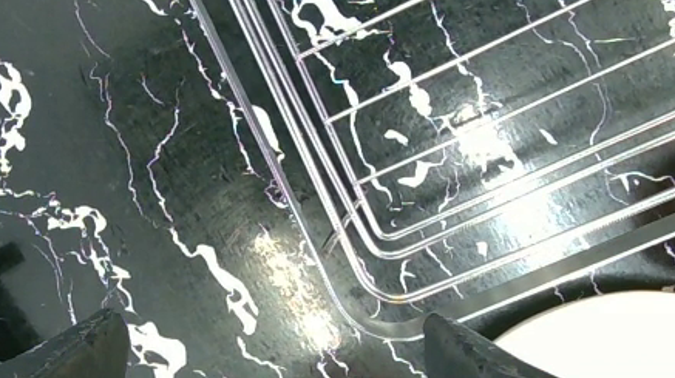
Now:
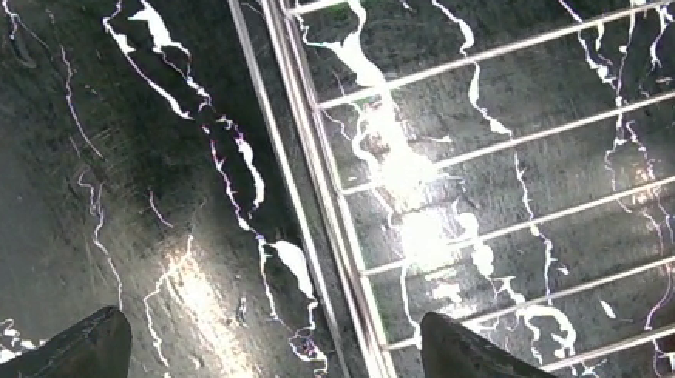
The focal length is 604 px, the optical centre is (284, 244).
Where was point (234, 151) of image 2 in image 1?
[200, 36]
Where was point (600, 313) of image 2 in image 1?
[541, 141]
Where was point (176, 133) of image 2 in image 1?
[156, 27]
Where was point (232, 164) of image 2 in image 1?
[201, 46]
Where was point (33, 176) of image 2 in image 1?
[58, 76]
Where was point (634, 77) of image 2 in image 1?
out of view
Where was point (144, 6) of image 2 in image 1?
out of view
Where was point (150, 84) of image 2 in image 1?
out of view
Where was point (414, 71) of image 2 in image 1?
out of view
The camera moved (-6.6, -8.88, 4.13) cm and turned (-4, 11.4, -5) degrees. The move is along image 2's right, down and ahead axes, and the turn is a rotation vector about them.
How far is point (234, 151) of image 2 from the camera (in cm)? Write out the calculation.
Match in image 1: (200, 36)
Lens distortion: small
Without the rotation = (200, 36) rotated by (4, -11.4, 5) degrees = (90, -36)
Shift in y = -36 - 151 = -187 px
Pixels from centre = -36 - 244 = -280 px
Depth = (focal length * move down - pixels from centre * move ahead) / shift = (604 * (-8.88) - (-280) * 4.13) / (-187) = (-5363.52 - (-1156.4)) / (-187) = -4207.12 / (-187) = 22.5 cm
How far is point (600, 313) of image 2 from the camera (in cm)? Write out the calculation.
Match in image 1: (541, 141)
Lens distortion: small
Without the rotation = (541, 141) rotated by (4, -11.4, 5) degrees = (420, 122)
Shift in y = 122 - 313 = -191 px
Pixels from centre = 122 - 244 = -122 px
Depth = (focal length * move down - pixels from centre * move ahead) / shift = (604 * (-8.88) - (-122) * 4.13) / (-191) = (-5363.52 - (-503.86)) / (-191) = -4859.66 / (-191) = 25.4 cm
